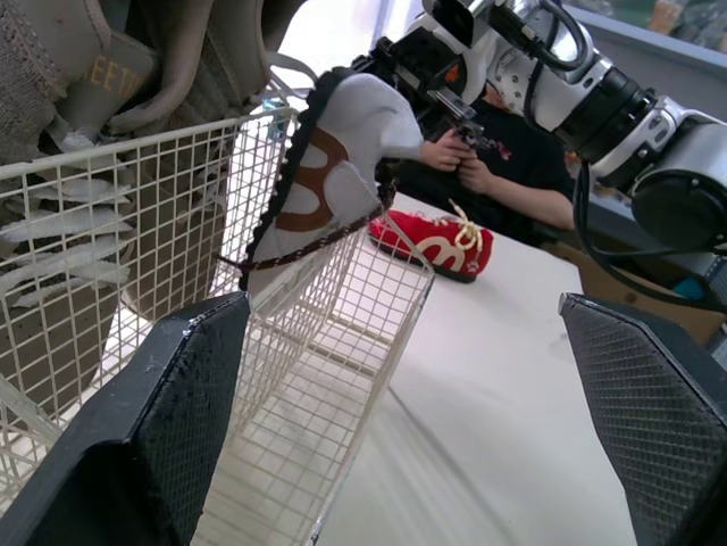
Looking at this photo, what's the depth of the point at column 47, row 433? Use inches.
4.3
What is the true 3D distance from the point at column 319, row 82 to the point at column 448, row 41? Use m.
0.096
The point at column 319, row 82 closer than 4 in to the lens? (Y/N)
N.
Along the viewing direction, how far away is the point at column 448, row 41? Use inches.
10.7
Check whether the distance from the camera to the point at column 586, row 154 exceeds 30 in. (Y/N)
N.
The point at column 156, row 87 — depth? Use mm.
192
